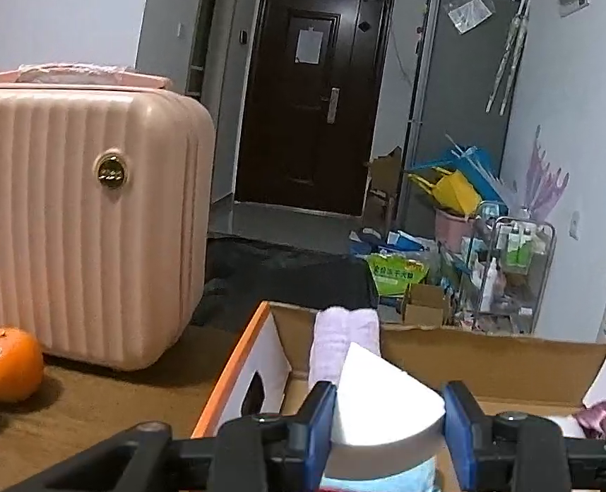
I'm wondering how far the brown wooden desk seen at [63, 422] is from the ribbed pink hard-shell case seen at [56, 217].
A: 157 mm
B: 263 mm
A
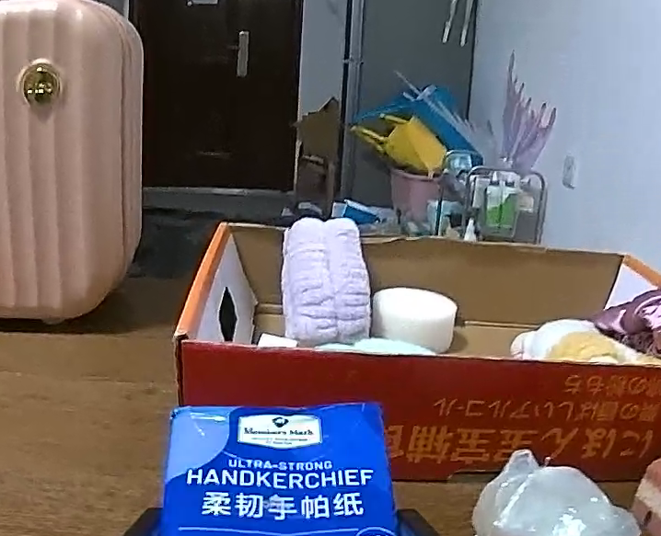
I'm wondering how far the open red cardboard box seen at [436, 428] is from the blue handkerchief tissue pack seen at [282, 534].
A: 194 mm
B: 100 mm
A
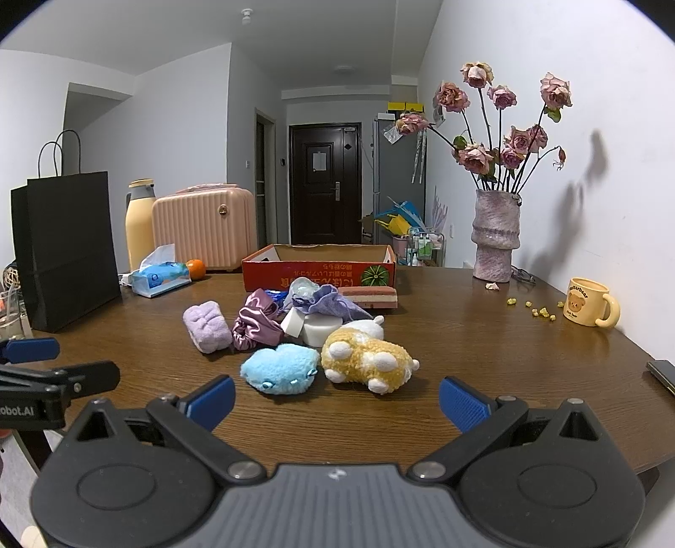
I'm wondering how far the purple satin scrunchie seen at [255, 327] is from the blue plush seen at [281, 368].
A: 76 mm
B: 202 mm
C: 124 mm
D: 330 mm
C
